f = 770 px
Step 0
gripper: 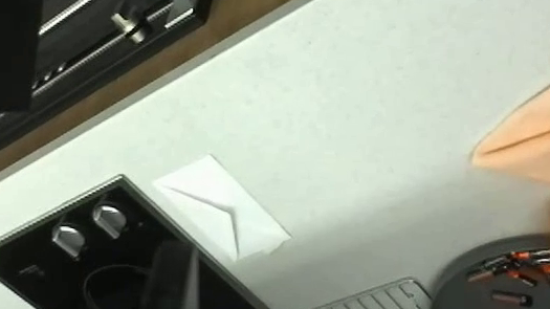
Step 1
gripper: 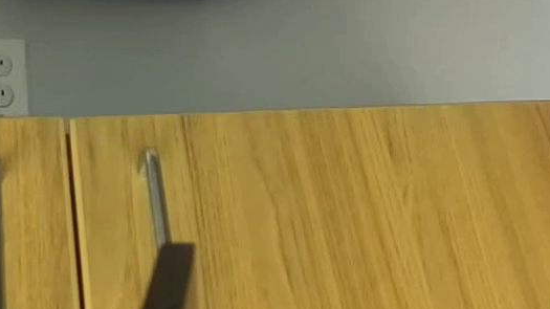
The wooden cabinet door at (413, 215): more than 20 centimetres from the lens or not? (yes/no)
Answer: Yes.
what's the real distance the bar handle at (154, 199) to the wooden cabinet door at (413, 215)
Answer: The distance is about 14.8 centimetres.
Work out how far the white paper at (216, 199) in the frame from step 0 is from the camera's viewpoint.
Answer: It's about 90.9 centimetres away.
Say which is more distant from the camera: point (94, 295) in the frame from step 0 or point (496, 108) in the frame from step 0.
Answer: Farther: point (94, 295) in the frame from step 0
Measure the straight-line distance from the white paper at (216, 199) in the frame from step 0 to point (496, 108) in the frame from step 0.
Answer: My estimate is 33.3 centimetres.
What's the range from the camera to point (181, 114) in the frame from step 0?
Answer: I'd say 83.8 centimetres.
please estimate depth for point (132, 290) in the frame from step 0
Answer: Close to 101.9 centimetres.
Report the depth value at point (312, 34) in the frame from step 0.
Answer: Estimated at 75.5 centimetres.
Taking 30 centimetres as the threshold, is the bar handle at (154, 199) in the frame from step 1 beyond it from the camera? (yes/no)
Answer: Yes.
